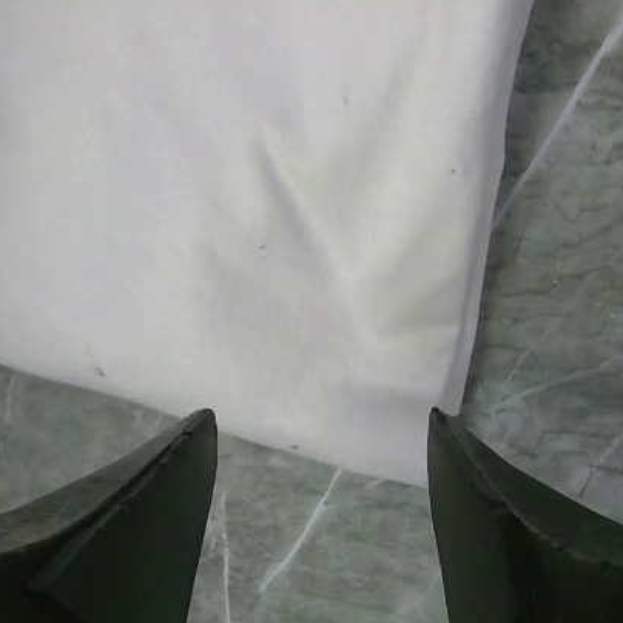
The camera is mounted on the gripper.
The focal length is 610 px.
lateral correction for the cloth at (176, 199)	left 4.9 centimeters
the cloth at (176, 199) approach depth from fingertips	8.3 centimeters
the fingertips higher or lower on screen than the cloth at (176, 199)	lower
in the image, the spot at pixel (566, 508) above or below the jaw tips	below
